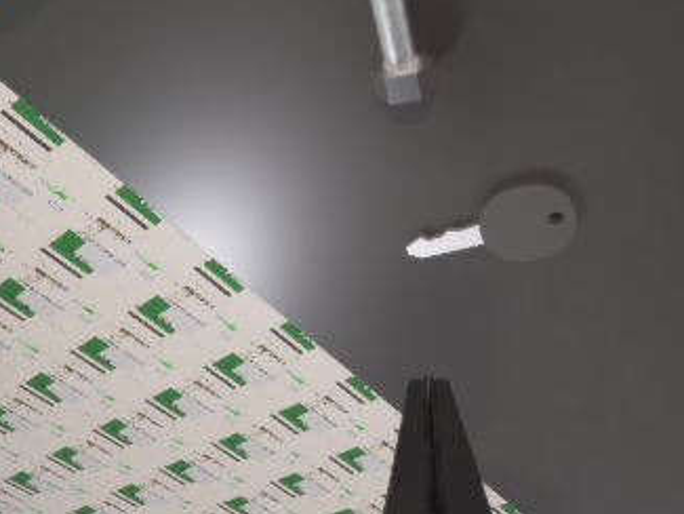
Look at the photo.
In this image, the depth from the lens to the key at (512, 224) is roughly 6.8 inches.
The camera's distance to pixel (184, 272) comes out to 48.3 inches.
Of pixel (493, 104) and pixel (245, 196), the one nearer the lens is pixel (493, 104).
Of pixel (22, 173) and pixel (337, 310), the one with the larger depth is pixel (22, 173).
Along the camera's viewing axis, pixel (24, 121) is 41.3 inches out.
